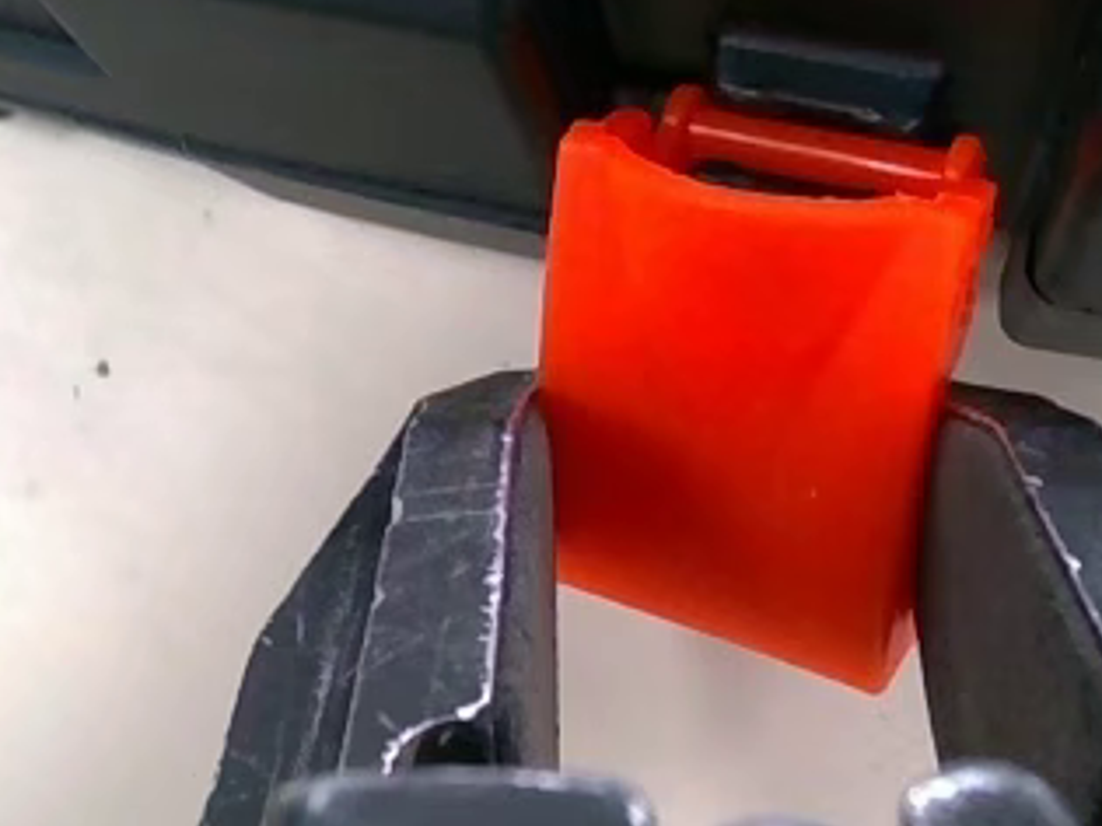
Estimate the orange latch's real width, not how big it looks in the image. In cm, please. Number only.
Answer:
2.6
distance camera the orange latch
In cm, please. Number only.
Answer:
8.9
